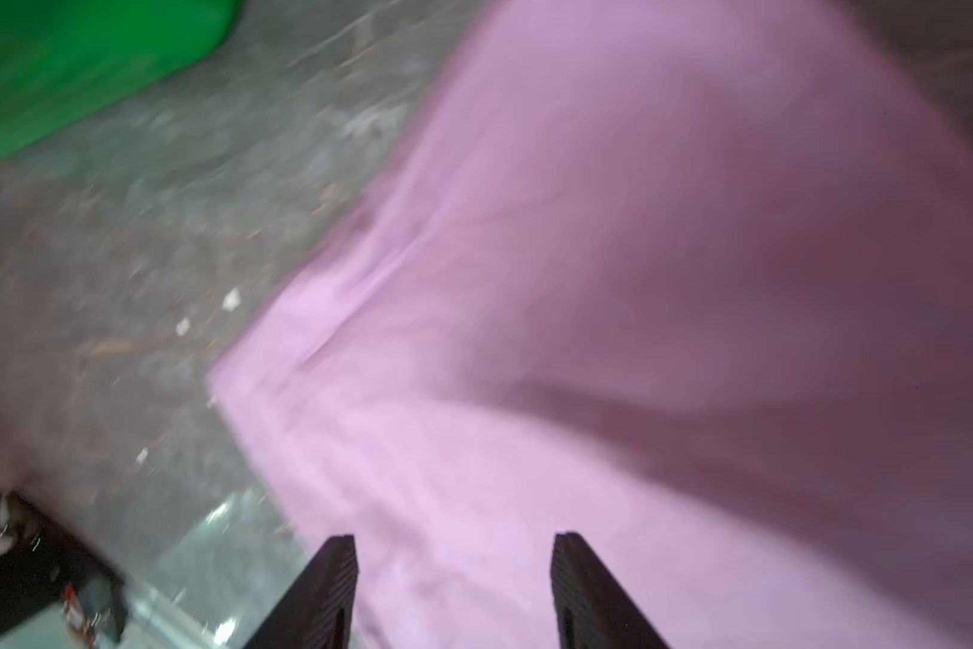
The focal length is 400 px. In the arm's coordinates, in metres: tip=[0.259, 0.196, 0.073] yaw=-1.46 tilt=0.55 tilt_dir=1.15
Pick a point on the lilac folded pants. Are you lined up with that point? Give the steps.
Lilac folded pants: pixel (626, 288)
Going straight down, the gripper lands at: (526, 454)
Offset right in the image ≈ 0.028 m
Offset up in the image ≈ 0.057 m
Image right, in the arm's axes = (cos(yaw), sin(yaw)) = (cos(-1.46), sin(-1.46)) = (0.111, -0.994)
Image up, in the arm's axes = (-sin(yaw), cos(yaw)) = (0.994, 0.111)
Move = offset right × image right + offset up × image up = 0.028 × (0.111, -0.994) + 0.057 × (0.994, 0.111) = (0.060, -0.022) m
New position = tip + move = (0.259, 0.196) + (0.060, -0.022) = (0.319, 0.174) m
Length of the move = √(0.060² + (-0.022)²) = 0.064 m
Lined up (within 0.02 m)? 0.064 ≥ 0.02, so no
